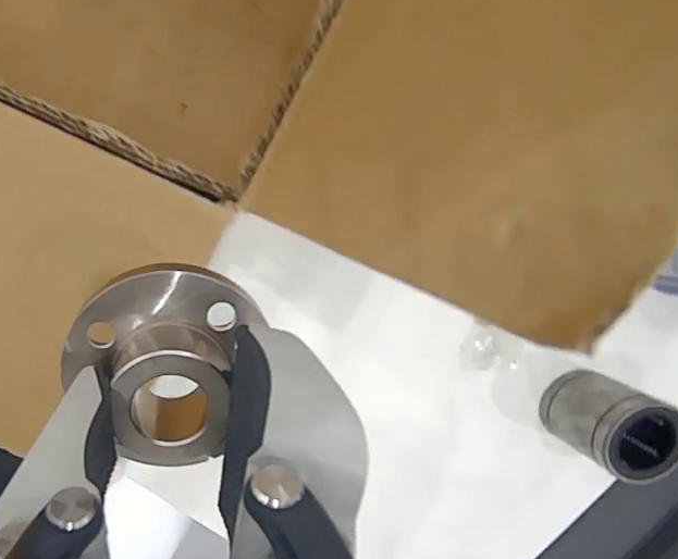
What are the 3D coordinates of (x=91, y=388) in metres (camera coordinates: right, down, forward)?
(-0.055, 0.024, 0.107)

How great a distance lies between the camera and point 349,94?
18.1cm

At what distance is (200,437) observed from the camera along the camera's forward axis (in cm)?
12.7

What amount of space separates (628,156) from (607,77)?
0.061 feet

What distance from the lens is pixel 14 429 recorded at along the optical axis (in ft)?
0.556

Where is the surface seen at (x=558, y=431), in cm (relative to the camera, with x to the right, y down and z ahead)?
(14.8, 10.4, 38.9)

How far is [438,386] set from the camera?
393 millimetres

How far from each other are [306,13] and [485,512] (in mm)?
367

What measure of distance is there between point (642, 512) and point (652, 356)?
0.391m

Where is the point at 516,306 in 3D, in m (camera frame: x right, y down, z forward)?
(0.040, 0.007, 0.135)

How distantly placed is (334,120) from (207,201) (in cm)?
5.1

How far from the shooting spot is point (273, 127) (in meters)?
0.206

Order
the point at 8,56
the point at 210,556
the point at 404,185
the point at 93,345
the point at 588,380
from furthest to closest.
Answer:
the point at 210,556 → the point at 588,380 → the point at 8,56 → the point at 404,185 → the point at 93,345

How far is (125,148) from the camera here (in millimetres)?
186

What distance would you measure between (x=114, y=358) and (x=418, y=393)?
0.296 metres

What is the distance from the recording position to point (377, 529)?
0.397m

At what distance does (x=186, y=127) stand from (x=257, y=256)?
9.3 cm

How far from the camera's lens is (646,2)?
0.448ft

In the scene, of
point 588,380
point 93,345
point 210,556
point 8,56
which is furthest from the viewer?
point 210,556

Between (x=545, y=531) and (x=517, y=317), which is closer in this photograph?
(x=517, y=317)

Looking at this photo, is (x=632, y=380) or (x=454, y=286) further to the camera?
(x=632, y=380)

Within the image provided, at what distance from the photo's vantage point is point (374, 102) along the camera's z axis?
0.569ft
